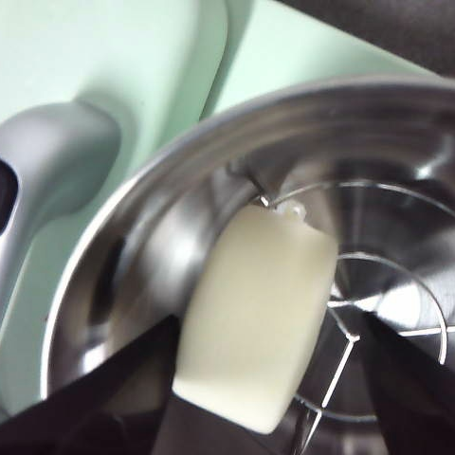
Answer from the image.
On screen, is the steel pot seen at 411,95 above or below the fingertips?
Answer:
above
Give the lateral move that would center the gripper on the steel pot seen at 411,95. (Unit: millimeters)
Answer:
right 27 mm
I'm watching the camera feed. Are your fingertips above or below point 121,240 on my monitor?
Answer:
below
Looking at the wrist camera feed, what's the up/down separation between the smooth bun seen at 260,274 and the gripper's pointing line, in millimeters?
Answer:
up 24 mm
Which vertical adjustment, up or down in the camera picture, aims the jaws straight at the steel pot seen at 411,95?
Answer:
up
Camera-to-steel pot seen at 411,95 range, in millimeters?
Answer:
84 mm
